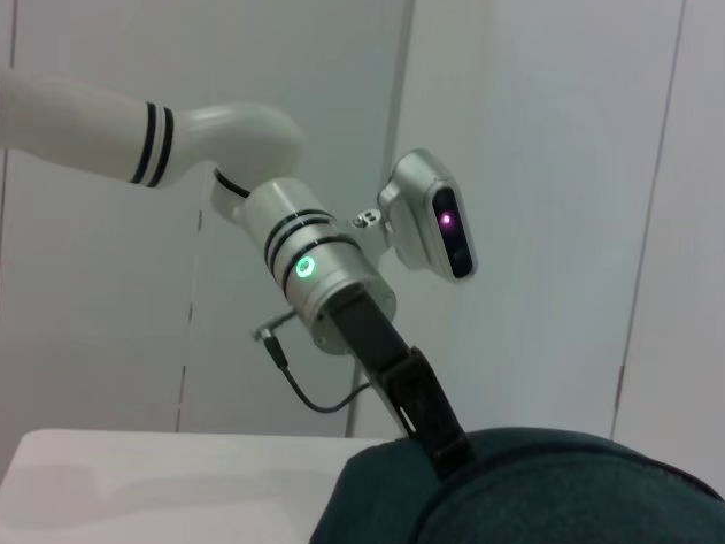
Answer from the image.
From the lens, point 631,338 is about 64.4 cm away.
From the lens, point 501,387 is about 87.4 cm away.
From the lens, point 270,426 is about 149.3 cm away.
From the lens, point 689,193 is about 59.3 cm away.
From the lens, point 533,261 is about 82.4 cm away.
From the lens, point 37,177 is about 133.9 cm away.
